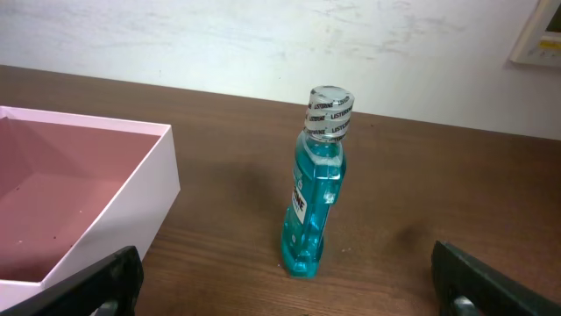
Quick one: depth of the mouthwash bottle? No need to be exact.
That's 8 inches.

Does the mouthwash bottle surpass 3 inches in width?
no

